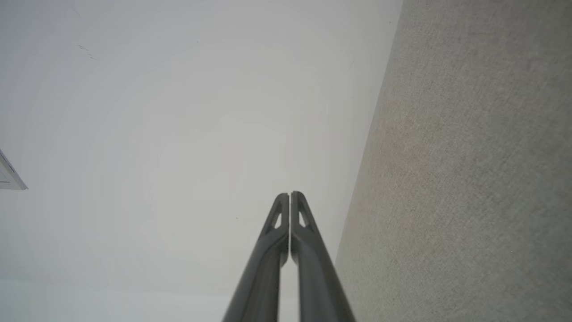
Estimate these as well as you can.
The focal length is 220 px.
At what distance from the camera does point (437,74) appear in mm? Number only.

206

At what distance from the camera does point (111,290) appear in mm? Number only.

790

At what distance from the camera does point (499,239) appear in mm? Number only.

139

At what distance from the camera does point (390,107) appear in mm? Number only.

305

